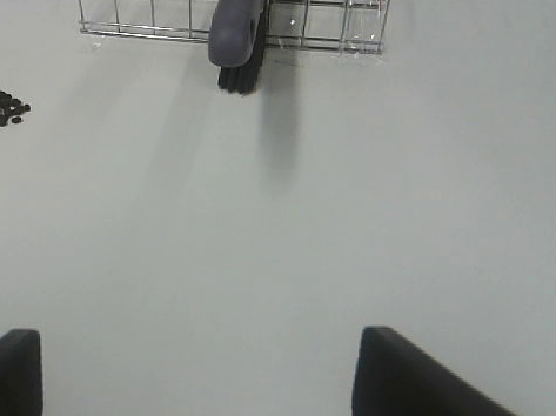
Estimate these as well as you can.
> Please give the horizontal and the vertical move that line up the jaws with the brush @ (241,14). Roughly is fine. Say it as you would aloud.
One inch to the right, then two inches up
